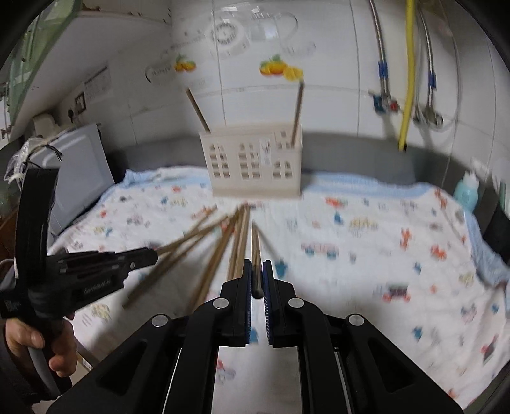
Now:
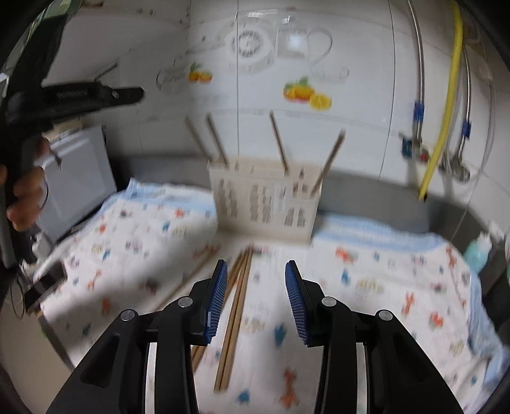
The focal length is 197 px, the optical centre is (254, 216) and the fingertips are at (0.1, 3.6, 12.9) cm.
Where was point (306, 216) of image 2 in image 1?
[292, 166]
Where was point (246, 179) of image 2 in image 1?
[233, 140]
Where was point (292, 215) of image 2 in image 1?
[279, 167]
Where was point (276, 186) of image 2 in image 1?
[260, 142]
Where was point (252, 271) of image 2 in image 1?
[248, 221]
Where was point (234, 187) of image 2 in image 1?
[223, 150]
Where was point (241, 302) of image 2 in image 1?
[242, 249]
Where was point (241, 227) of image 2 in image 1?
[234, 187]
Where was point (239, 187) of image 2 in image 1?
[228, 149]
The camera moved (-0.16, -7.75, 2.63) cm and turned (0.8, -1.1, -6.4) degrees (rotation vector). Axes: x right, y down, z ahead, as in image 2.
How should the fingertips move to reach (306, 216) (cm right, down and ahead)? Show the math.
Same point in image 1: (292, 166)
Lens distortion: small
Without the rotation = (292, 166) rotated by (-0.8, 1.1, 6.4) degrees = (301, 173)
Disparity in y = 173 - 216 = -43 px
Pixels from centre = 173 - 216 = -43 px
Depth = (focal length * move down - pixels from centre * move ahead) / disparity = (197 * (-7.75) - (-43) * 2.63) / (-43) = (-1526.75 - (-113.09)) / (-43) = -1413.66 / (-43) = 32.9 cm
Right of the camera ~ 8.9 cm
Down from the camera ~ -0.1 cm
From the fingertips = (right, down, depth) - fingertips = (8.9, -0.1, 32.9) - (0.1, 3.6, 12.9) = (8.8, -3.7, 20.0) cm
If I closed now, would that point be between the fingertips? no
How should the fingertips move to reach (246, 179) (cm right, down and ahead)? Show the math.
Same point in image 1: (233, 140)
Lens distortion: too large to triangulate
Depth by eye ~ 30.8 cm
Right of the camera = (x - centre x) * depth / focal length = (246 - 254) * 30.8 / 197 = -1.3 cm
Down from the camera = (y - centre y) * depth / focal length = (179 - 216) * 30.8 / 197 = -5.8 cm
From the fingertips = (right, down, depth) - fingertips = (-1.3, -5.8, 30.8) - (0.1, 3.6, 12.9) = (-1.4, -9.4, 17.9) cm
If I closed now, would that point be between the fingertips? no
